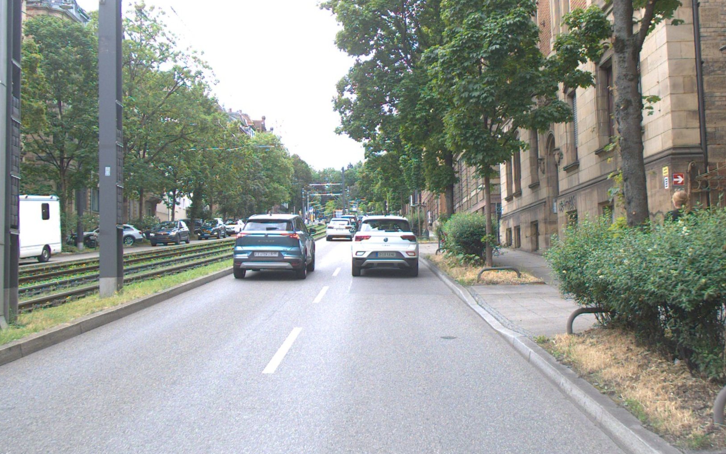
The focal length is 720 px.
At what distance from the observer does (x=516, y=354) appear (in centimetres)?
818

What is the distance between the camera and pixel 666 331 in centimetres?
600

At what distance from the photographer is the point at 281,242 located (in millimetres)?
16963

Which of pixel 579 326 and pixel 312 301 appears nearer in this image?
pixel 579 326

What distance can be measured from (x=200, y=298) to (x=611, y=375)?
9601 mm

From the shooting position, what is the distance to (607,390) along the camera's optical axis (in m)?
5.89

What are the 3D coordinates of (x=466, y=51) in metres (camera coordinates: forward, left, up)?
(14.97, -2.15, 3.48)

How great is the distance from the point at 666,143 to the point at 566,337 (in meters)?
6.79

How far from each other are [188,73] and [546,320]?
41.4 metres

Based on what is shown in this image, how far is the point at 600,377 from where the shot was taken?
6188 millimetres

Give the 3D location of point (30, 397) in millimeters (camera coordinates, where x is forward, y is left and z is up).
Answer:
(6379, 2854, -1389)

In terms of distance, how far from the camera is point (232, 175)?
71.8m

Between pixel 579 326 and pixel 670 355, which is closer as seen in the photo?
pixel 670 355

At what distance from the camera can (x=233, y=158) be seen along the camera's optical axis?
6902 cm

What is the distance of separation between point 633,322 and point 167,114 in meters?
44.8

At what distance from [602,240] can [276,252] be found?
34.7 feet

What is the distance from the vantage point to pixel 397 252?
18.1m

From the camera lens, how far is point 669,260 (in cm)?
506

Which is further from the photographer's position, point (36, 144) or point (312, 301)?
point (36, 144)

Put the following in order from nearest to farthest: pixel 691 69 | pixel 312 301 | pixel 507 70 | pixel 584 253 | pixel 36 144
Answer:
pixel 584 253 < pixel 691 69 < pixel 312 301 < pixel 507 70 < pixel 36 144

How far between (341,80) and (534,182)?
24.4 feet

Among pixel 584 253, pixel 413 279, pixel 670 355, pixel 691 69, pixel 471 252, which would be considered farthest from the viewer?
pixel 413 279

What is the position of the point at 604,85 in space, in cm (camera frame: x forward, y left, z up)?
(1717, -583, 326)
